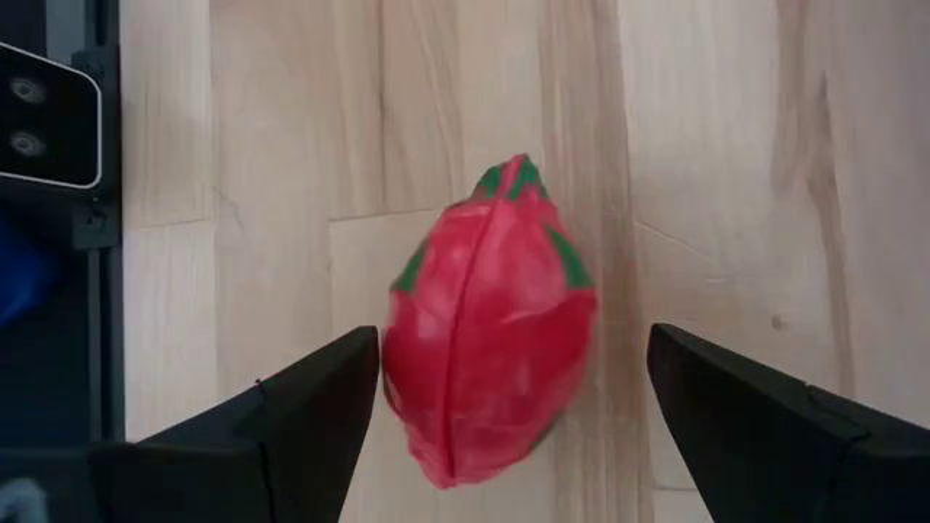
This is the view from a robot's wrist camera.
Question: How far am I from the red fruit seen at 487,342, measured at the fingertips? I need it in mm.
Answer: The Euclidean distance from the gripper fingertips to the red fruit seen at 487,342 is 25 millimeters.

